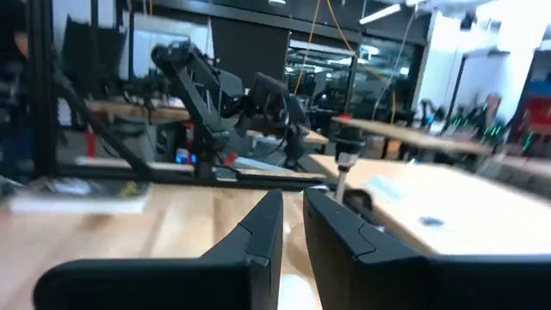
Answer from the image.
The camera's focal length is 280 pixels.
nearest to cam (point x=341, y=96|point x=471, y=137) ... Point x=471, y=137
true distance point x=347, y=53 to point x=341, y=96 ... 75 cm
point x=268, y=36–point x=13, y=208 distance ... 460 cm
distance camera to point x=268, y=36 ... 460 cm
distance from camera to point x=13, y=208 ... 48 cm
